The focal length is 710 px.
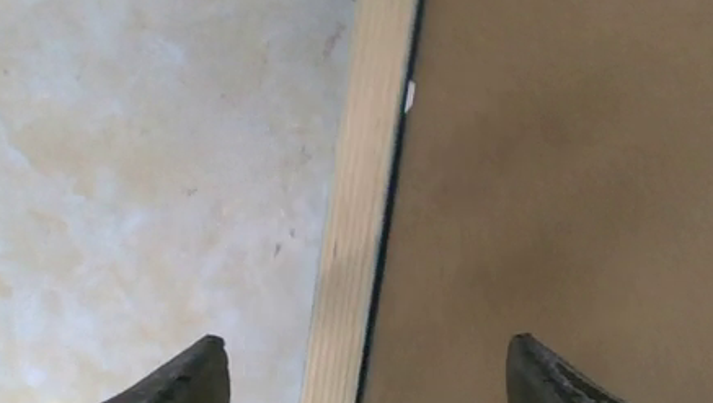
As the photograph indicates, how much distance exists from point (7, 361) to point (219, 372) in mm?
126

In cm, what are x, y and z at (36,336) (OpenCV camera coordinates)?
(-10.1, 4.3, 22.4)

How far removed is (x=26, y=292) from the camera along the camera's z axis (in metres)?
0.223

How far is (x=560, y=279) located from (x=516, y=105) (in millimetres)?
49

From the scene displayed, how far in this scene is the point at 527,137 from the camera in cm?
18.9

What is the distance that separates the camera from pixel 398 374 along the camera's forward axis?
20.3cm

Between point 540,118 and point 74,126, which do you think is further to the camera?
point 74,126

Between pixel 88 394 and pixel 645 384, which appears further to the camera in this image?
pixel 88 394

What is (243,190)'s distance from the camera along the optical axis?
207mm

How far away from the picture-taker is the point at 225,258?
210mm

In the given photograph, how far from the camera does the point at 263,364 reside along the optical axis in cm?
21.0

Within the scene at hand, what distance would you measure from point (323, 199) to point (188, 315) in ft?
0.181

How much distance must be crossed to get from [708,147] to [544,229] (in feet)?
0.156

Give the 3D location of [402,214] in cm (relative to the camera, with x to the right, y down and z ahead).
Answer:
(1.3, 0.4, 19.7)

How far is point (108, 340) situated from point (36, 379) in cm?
2.9

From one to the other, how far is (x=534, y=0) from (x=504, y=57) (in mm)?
16

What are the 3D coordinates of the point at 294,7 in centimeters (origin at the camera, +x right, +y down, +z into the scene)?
(-1.7, -5.3, 20.0)

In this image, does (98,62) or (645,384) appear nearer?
(645,384)

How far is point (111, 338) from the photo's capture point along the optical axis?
21.9 centimetres

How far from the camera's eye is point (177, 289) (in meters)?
0.214

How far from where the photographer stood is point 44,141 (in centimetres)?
21.7
